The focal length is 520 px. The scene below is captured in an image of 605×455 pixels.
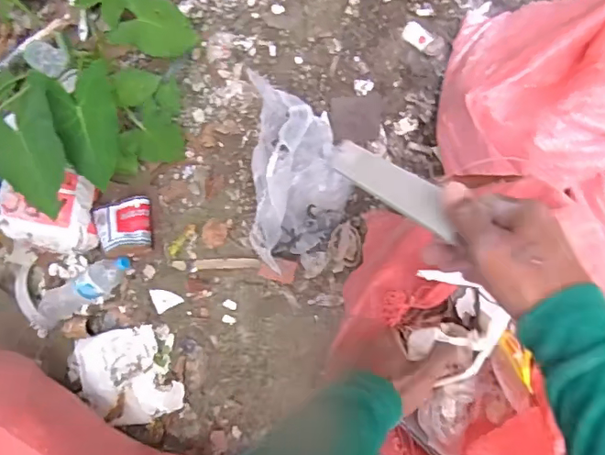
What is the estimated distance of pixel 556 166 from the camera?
2.878ft

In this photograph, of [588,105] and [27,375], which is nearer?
[588,105]

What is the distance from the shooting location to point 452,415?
1.994 ft

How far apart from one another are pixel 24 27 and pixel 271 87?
0.70 meters

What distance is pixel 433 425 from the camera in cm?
59.6

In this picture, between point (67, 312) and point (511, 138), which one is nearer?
point (511, 138)

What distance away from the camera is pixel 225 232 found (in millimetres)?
1263

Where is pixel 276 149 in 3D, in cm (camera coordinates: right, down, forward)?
(-5.9, -17.6, 115.9)

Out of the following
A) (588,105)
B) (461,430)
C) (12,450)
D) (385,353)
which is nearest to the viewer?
(385,353)

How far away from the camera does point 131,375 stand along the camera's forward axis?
132.8cm

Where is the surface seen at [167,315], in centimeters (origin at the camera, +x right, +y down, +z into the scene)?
(-33.9, 21.9, 129.9)

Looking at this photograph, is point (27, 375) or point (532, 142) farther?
point (27, 375)

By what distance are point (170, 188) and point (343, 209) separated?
441 millimetres

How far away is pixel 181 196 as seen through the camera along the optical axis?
1.29 metres

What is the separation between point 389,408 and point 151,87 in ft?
3.24

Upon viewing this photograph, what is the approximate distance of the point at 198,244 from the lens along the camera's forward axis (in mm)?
1270

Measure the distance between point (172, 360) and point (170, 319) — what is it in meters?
0.10

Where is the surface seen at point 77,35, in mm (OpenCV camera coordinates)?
(-559, -477, 1280)

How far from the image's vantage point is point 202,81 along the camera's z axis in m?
1.27

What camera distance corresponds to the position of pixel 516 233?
1.152ft

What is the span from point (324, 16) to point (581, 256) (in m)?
0.84

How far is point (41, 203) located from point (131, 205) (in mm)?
219

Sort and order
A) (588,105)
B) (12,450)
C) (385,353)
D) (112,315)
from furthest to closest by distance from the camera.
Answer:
1. (112,315)
2. (12,450)
3. (588,105)
4. (385,353)
